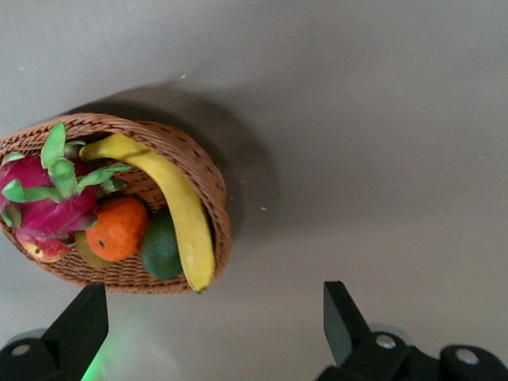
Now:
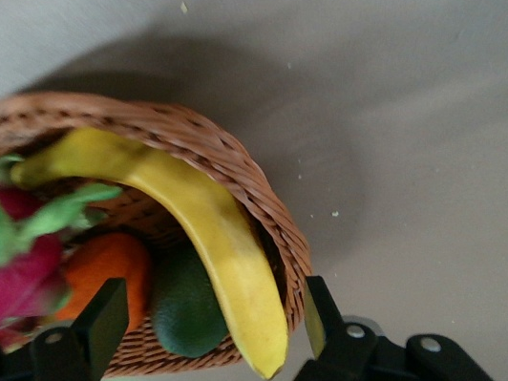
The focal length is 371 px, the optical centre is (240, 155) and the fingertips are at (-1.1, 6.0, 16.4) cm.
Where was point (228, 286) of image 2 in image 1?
[182, 233]
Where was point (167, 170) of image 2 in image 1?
[159, 163]
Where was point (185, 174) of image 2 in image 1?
[168, 167]
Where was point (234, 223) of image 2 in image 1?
[192, 199]
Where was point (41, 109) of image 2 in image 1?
[100, 121]
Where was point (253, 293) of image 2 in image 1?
[195, 240]
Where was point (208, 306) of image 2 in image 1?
[173, 247]
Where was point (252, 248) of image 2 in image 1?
[199, 215]
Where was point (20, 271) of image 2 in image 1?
[73, 204]
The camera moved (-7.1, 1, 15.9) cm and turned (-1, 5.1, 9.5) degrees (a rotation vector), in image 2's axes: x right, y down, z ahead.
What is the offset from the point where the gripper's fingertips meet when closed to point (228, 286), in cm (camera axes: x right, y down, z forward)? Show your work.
Same point in image 1: (182, 233)
Lens distortion: small
With the camera's turn undone = (182, 233) rotated by (1, -5.1, -9.5) degrees = (161, 239)
Shift in x = 161 − 228 = -67 px
Pixels from centre = 161 − 240 = -79 px
Depth = (focal length × move right − pixels from centre × move ahead) / shift = (371 × (-7.1) − (-79) × 15.9) / (-67) = (-2634.1 − (-1256.1)) / (-67) = -1378 / (-67) = 20.6 cm
Right of the camera = (x − centre x) × depth / focal length = (228 − 240) × 20.6 / 371 = -0.7 cm
Down from the camera = (y − centre y) × depth / focal length = (286 − 155) × 20.6 / 371 = 7.3 cm
From the fingertips = (right, down, depth) − fingertips = (-0.7, 7.3, 20.6) − (-1.1, 6.0, 16.4) = (0.4, 1.3, 4.2) cm
Is that point where the fingertips would close? no
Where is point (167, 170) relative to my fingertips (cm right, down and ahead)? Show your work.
Same point in image 1: (159, 163)
Lens distortion: small
With the camera's turn undone = (159, 163) rotated by (1, -5.1, -9.5) degrees = (126, 173)
Shift in x = 126 − 167 = -41 px
Pixels from centre = 126 − 240 = -114 px
Depth = (focal length × move right − pixels from centre × move ahead) / shift = (371 × (-7.1) − (-114) × 15.9) / (-41) = (-2634.1 − (-1812.6)) / (-41) = -821.5 / (-41) = 20.0 cm
Right of the camera = (x − centre x) × depth / focal length = (167 − 240) × 20.0 / 371 = -3.9 cm
Down from the camera = (y − centre y) × depth / focal length = (170 − 155) × 20.0 / 371 = 0.8 cm
From the fingertips = (right, down, depth) − fingertips = (-3.9, 0.8, 20.0) − (-1.1, 6.0, 16.4) = (-2.8, -5.2, 3.6) cm
Is that point where the fingertips would close? no
